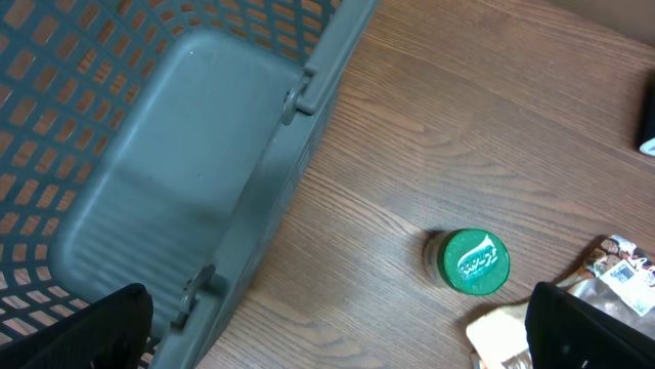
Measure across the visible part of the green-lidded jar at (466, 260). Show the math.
Actual span ≈ 6.2 cm
Endpoints: (466, 229), (466, 293)
Span in pixels = 293 − 229 = 64 px
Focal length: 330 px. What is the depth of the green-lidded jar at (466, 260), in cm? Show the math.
Distance from the camera = focal length × actual span ÷ span in pixels = 330 × 6.2 ÷ 64 = 32.0 cm
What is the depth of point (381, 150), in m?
0.435
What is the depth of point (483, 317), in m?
0.385
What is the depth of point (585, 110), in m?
0.439
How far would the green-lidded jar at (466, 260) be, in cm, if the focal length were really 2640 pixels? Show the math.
Distance from the camera = focal length × actual span ÷ span in pixels = 2640 × 6.2 ÷ 64 = 255.8 cm
